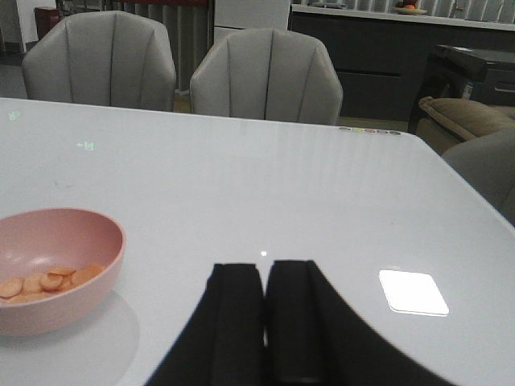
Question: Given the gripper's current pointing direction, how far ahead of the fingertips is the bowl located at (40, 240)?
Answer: Around 23.3 cm

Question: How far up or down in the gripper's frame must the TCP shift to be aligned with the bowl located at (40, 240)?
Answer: Down: 11.1 cm

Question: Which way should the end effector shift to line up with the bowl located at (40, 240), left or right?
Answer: Left

